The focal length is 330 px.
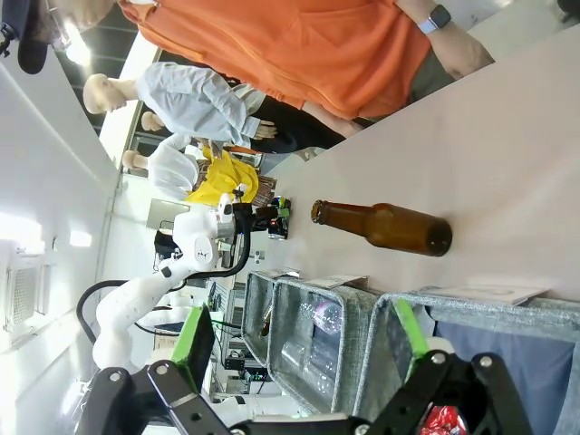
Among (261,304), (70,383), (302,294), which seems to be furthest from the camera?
(70,383)

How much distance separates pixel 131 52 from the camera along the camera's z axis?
4.023 meters

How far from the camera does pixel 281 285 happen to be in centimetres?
70.7

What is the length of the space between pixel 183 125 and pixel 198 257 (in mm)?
625

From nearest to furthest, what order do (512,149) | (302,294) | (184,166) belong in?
(512,149) → (302,294) → (184,166)

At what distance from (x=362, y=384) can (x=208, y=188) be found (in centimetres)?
220.0

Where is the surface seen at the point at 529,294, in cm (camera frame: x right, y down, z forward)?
(21.5, 6.4, 23.6)

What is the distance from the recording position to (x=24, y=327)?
7.033 ft

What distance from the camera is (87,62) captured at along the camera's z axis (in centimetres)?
363.6

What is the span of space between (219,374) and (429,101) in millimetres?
2434

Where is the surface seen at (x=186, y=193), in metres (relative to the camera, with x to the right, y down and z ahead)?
(-0.793, -0.228, 2.410)

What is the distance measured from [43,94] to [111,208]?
319.0 cm

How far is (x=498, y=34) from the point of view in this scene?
3.654ft

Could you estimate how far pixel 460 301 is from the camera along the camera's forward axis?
0.896 ft

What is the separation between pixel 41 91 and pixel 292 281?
2.615 meters

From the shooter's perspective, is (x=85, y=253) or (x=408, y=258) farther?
(x=85, y=253)

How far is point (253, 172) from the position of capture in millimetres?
2594

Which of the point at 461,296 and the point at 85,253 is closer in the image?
the point at 461,296

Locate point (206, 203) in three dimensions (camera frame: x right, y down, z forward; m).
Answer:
(-0.655, -0.155, 2.496)

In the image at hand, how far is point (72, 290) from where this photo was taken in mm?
3381

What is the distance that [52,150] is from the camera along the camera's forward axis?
94.41 inches

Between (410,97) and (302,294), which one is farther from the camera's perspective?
(302,294)

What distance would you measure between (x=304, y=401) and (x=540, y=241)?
0.460m
